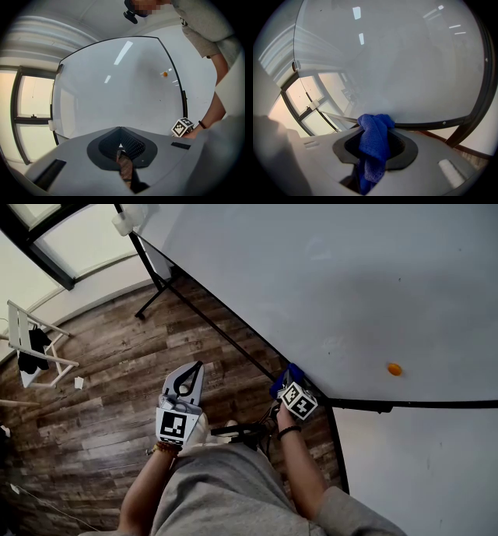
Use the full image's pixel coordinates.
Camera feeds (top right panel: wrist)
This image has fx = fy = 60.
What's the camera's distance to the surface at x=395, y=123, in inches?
Roughly 5 in
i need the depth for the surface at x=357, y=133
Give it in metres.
Roughly 0.07 m
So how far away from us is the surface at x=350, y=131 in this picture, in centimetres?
Roughly 8 cm
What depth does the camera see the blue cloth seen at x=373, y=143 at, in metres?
Roughly 0.06 m
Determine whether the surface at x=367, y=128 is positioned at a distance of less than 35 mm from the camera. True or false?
False
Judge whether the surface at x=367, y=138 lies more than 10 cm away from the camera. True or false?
False
